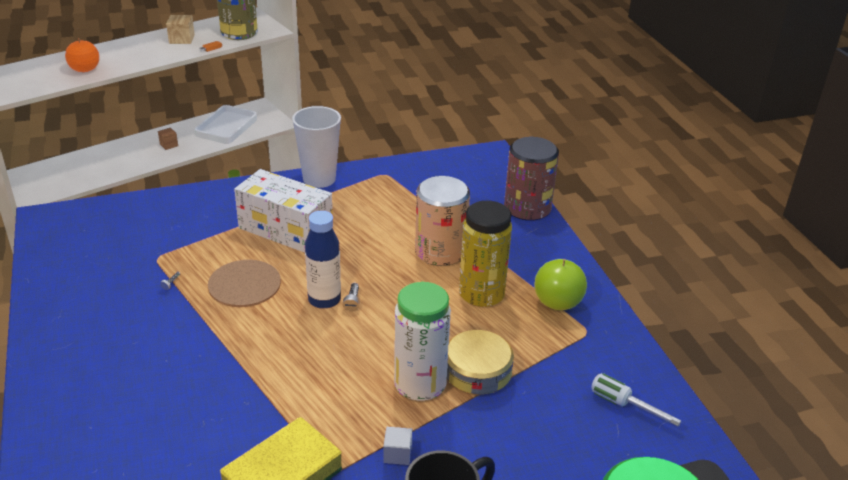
teleop here, will the jar @ <485, 253> fit between the pads at 0.4 ft open? True or false?
True
Can you estimate how long the jar @ <485, 253> is? Tell me briefly.
About 0.5 ft.
which one is more distant the block @ <397, 445> or the jar @ <485, 253>
Tell me briefly.
The jar is the farther one.
